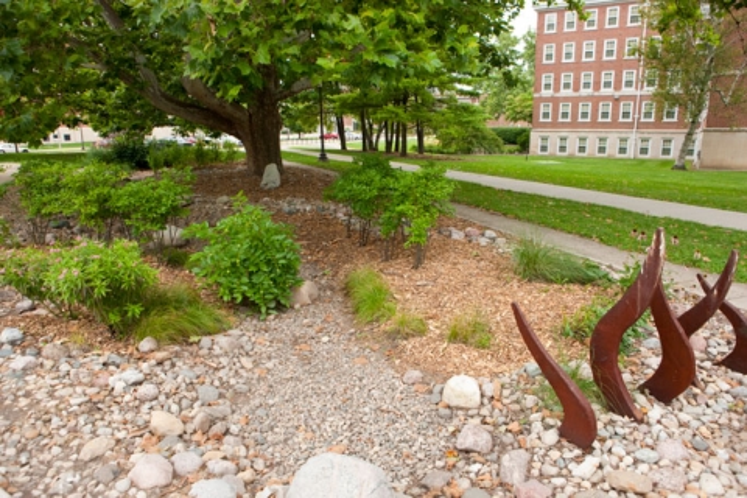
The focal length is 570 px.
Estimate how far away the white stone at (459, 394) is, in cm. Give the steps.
Edge pixels: (441, 393), (481, 393)
Physical span: about 25.9 cm
Span in the image = 481 - 441 = 40 px
Depth = focal length * physical span / span in the image = 570 * 25.9 / 40 = 369.1 cm
